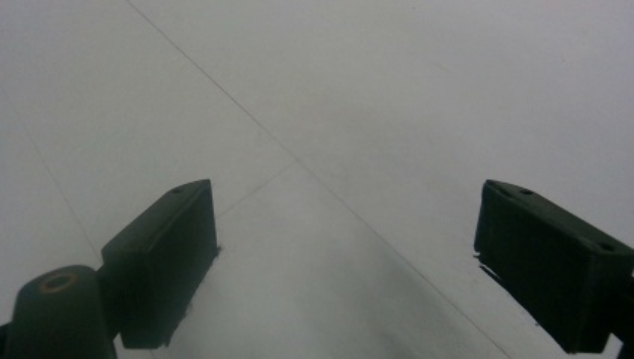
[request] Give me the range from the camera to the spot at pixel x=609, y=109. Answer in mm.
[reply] 194 mm.
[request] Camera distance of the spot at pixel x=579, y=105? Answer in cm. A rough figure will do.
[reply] 20 cm.
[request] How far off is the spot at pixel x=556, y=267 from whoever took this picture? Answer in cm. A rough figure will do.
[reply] 7 cm.
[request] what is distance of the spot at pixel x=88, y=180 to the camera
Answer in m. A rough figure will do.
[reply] 0.16 m.
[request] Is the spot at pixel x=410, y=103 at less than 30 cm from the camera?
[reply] Yes.
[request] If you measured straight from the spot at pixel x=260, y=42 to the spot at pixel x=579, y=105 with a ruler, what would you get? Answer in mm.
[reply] 205 mm.
